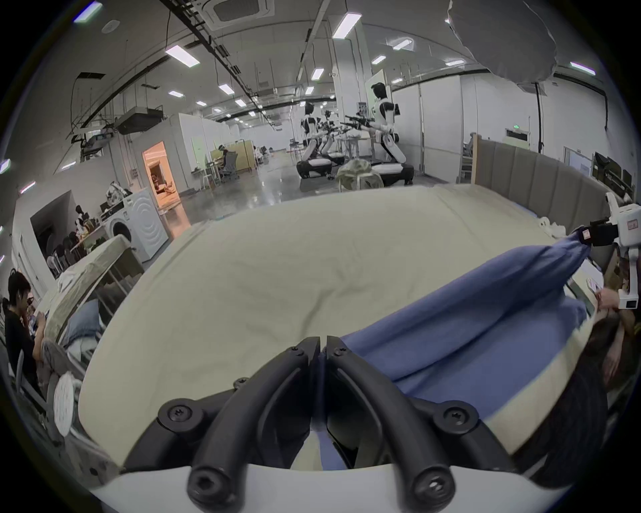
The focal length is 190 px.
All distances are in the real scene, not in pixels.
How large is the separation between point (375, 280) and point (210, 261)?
1.699 feet

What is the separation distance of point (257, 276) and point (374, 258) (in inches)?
11.91

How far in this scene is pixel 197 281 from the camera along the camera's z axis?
0.49 metres

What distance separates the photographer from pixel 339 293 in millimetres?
389

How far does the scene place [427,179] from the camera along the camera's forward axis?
2842 mm

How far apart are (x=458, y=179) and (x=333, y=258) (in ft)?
9.57

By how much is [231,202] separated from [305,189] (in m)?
1.43

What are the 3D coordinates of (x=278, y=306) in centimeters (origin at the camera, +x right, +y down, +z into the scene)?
(-8.8, 10.1, 37.8)

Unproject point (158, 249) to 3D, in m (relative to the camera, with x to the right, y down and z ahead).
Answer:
(-2.142, -0.105, 1.910)

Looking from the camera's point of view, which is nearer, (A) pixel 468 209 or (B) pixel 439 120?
(A) pixel 468 209

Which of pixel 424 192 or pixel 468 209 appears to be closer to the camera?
pixel 468 209

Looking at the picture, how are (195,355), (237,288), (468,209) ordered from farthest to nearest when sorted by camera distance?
(468,209), (237,288), (195,355)

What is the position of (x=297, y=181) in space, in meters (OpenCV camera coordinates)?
(-0.483, -1.605, 3.780)

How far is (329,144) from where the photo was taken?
4.44m

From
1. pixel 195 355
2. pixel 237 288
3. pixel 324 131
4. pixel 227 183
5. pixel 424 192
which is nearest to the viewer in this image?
pixel 195 355

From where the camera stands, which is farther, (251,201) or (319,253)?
(251,201)

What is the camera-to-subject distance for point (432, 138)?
245.1 cm

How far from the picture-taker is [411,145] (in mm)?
3091

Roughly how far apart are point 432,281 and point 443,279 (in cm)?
3.1

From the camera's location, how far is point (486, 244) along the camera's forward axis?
0.45 meters

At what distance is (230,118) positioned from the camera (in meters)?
5.71

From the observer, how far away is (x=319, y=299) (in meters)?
0.38

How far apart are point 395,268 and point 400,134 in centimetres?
420.3
